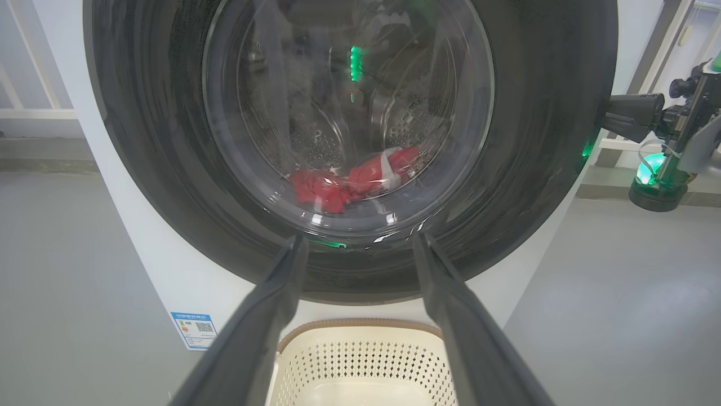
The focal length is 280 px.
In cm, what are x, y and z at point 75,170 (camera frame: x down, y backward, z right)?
(-21.3, -115.8, -126.6)

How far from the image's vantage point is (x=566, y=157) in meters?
0.271

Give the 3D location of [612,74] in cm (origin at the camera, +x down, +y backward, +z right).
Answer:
(-12.3, -22.3, 21.5)

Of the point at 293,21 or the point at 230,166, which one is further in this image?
the point at 230,166

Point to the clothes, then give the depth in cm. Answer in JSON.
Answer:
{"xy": [360, 180], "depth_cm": 42.8}

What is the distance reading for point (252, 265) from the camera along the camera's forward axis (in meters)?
0.353

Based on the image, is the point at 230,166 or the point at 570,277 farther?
the point at 570,277

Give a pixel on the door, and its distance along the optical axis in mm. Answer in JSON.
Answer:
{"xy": [535, 170], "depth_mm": 286}

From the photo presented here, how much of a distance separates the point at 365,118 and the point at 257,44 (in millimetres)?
151

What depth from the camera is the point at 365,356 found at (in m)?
0.500

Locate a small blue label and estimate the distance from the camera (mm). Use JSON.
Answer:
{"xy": [194, 327], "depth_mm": 483}

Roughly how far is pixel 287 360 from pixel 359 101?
1.303ft

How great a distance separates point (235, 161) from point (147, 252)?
20.1 cm

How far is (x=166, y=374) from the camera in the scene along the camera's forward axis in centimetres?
50.4

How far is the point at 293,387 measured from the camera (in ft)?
1.516

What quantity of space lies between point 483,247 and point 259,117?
32.3 centimetres

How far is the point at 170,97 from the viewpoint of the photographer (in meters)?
0.263

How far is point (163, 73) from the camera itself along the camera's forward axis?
250 mm

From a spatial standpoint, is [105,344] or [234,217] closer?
[234,217]

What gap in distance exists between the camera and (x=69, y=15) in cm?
22.9
